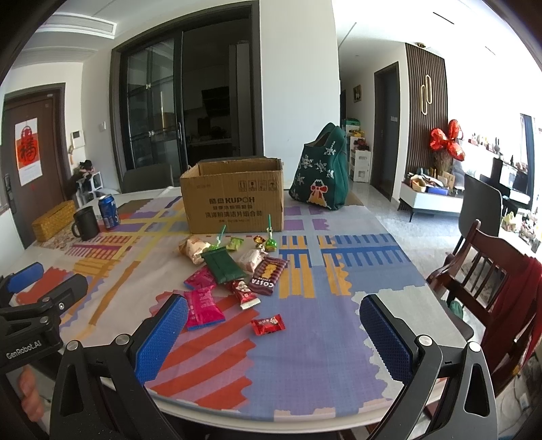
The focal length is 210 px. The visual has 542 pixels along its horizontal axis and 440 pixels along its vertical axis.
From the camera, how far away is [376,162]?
3.217m

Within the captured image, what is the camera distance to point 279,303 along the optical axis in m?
0.300

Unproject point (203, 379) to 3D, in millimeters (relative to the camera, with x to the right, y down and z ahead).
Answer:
(-81, 170, 188)

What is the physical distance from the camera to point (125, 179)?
990 millimetres

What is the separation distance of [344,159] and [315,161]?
112 mm

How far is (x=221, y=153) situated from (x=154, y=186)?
2637 millimetres

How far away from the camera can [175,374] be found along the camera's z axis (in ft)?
0.619

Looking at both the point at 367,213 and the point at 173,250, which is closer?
the point at 173,250

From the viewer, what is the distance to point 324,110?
1.351 m

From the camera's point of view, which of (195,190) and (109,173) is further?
(109,173)

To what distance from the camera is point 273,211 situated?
46.0 cm

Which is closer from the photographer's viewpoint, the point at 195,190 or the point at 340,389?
the point at 340,389

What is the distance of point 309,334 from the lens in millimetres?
248

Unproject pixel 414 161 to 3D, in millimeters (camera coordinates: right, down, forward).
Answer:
(1764, -903, 2079)

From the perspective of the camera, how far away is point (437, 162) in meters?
1.959

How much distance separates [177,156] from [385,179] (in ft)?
10.263

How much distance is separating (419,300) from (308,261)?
0.220 meters
